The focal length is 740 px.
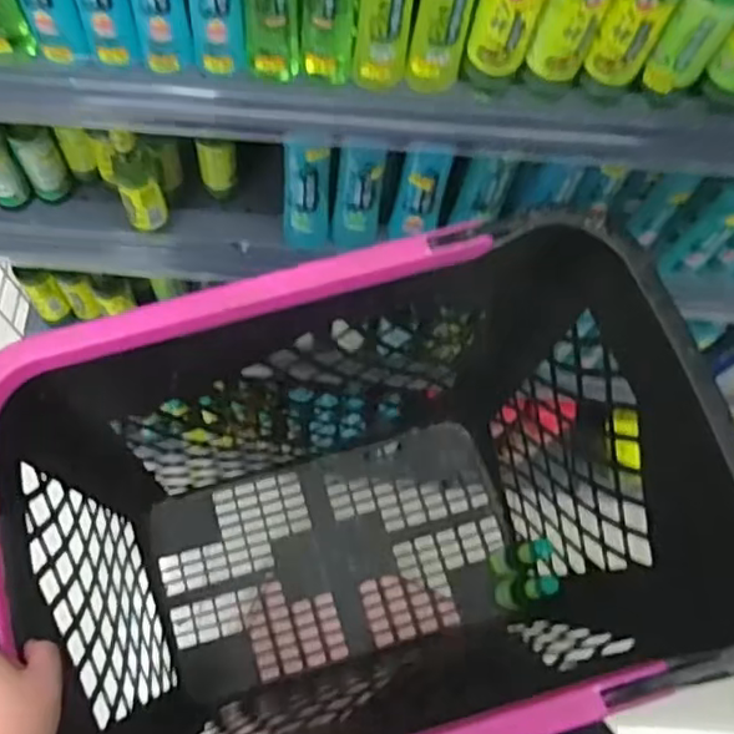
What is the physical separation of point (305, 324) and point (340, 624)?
17.56 inches

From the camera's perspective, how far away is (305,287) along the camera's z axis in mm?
610

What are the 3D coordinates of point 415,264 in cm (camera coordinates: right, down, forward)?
(3.5, -8.1, 61.3)

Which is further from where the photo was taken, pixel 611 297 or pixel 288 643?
pixel 288 643

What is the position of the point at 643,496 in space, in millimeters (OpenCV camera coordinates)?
(239, 117, 678)

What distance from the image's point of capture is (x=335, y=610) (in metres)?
0.935

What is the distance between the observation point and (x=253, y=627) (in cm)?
91.6

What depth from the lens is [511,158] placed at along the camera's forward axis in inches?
26.14

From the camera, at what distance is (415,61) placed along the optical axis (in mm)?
532

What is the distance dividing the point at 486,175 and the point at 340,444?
408 millimetres

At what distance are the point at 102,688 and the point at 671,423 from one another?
0.536m

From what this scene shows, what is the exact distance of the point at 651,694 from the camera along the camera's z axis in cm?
50.8

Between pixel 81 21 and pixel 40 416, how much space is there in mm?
319

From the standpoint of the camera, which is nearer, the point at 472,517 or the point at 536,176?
the point at 536,176

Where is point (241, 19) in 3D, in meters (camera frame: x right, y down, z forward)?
(-0.088, -0.232, 0.502)

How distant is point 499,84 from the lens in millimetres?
552

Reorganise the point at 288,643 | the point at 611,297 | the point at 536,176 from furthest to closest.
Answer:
the point at 288,643 > the point at 536,176 > the point at 611,297

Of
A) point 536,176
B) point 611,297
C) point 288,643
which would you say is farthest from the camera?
point 288,643

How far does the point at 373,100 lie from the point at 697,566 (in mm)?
454

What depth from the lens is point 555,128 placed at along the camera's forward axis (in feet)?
1.974

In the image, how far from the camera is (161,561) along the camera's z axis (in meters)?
0.917

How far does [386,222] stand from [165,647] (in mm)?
557

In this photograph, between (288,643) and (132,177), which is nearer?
(132,177)
